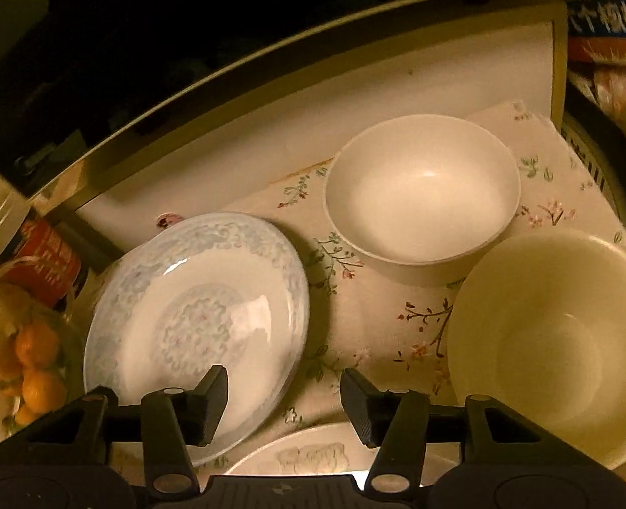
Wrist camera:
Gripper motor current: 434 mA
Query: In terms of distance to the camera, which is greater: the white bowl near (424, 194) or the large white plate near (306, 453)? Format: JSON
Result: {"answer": "white bowl"}
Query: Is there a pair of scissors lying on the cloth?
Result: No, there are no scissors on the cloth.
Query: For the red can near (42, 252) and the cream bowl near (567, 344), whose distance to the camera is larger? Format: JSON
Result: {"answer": "red can"}
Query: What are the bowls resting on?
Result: The bowls are resting on a light cloth with a floral pattern.
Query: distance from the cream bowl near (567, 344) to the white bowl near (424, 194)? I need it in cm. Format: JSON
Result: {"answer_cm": 12.9}
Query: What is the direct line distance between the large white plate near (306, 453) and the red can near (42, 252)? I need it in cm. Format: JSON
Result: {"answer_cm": 27.3}
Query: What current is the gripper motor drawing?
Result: The gripper motor is drawing 434 mA.
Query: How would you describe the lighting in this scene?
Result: Dim and warm, with a yellowish tint
